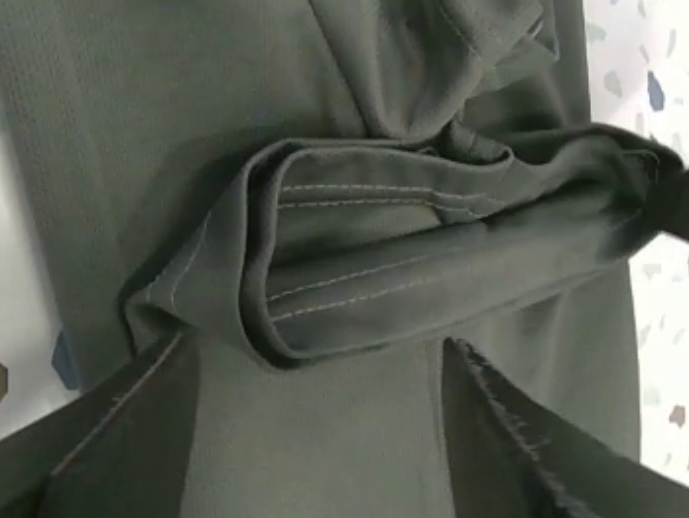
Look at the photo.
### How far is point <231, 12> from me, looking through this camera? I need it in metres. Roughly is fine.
Maybe 0.17 meters.

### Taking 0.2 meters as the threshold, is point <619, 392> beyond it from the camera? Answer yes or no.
yes

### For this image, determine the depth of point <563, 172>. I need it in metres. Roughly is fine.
About 0.24 meters.

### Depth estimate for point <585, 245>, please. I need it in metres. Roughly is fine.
I'd estimate 0.25 meters.

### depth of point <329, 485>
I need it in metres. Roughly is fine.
The depth is 0.22 meters.

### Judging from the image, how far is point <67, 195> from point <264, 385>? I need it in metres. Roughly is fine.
I get 0.07 meters.

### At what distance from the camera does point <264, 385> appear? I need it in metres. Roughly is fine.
0.20 meters or so.

